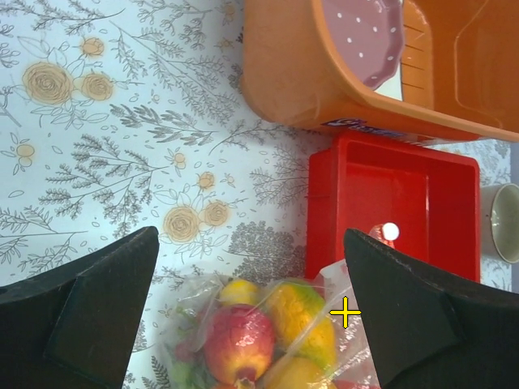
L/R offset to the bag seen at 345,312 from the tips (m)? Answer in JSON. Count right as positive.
{"right_m": 0.088}
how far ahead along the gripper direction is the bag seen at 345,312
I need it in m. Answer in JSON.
{"estimate_m": 0.026}
